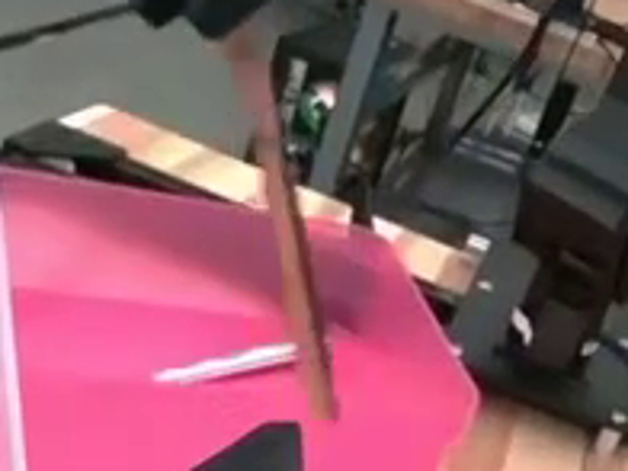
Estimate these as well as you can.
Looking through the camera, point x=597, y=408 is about 60.7 cm away.
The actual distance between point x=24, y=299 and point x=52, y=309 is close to 1.7 cm.
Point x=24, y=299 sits 59.8 cm from the camera.
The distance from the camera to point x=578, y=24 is 178.9 cm.
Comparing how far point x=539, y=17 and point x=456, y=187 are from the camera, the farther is point x=456, y=187.
